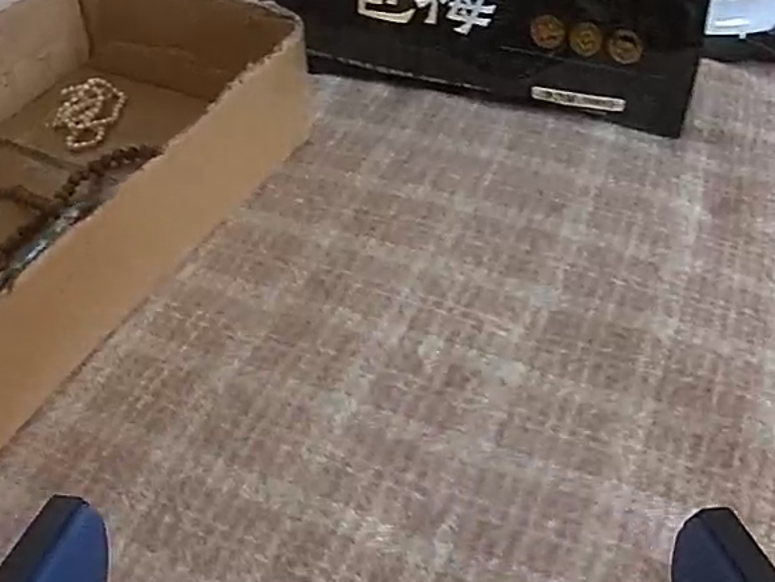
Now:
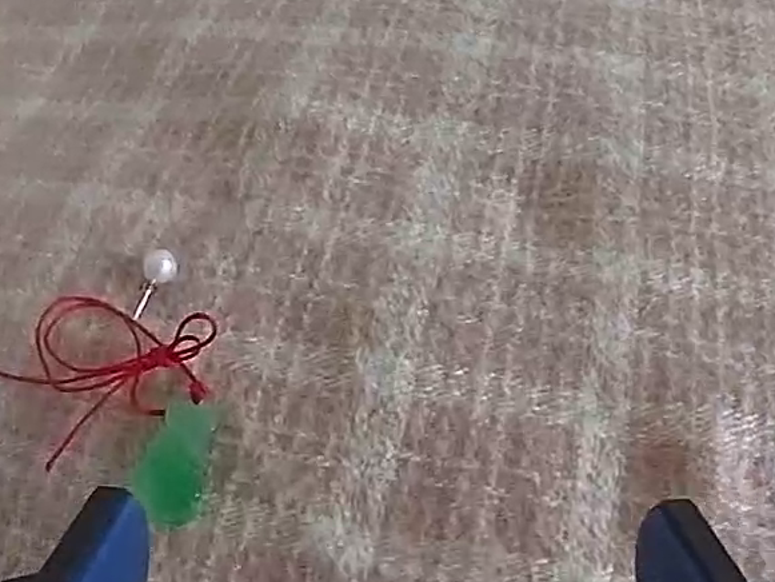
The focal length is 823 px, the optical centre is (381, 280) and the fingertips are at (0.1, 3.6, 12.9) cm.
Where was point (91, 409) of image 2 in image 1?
out of view
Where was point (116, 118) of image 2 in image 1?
[611, 409]
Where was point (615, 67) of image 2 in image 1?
out of view
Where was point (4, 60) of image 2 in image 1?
[466, 305]
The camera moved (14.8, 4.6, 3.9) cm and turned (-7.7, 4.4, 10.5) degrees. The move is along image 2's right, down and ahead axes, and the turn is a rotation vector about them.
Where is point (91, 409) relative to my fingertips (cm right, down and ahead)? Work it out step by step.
Match in image 1: out of view, so can't triangulate
Depth ≈ 18.5 cm
Right of the camera ≈ -6.9 cm
Down from the camera ≈ 3.0 cm
Offset = (right, down, depth) − fingertips = (-6.9, 3.0, 18.5) − (0.1, 3.6, 12.9) = (-7.0, -0.6, 5.6) cm
Between the fingers? no
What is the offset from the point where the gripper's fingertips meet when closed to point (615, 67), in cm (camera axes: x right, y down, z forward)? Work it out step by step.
Match in image 1: out of view, so can't triangulate
Depth ≈ 24.1 cm
Right of the camera ≈ 7.2 cm
Down from the camera ≈ -6.6 cm
Offset = (right, down, depth) − fingertips = (7.2, -6.6, 24.1) − (0.1, 3.6, 12.9) = (7.1, -10.2, 11.2) cm
Between the fingers? no
